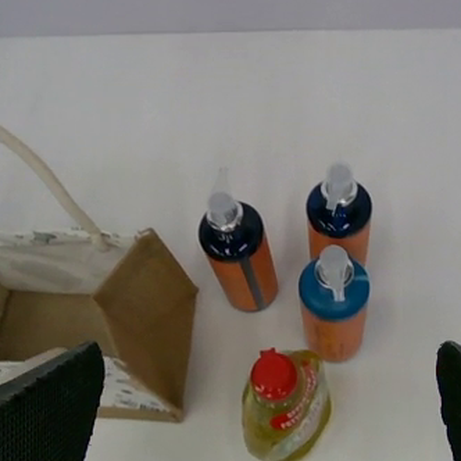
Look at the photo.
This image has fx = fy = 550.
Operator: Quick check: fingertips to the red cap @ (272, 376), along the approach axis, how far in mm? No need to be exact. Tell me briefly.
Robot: Around 85 mm forward.
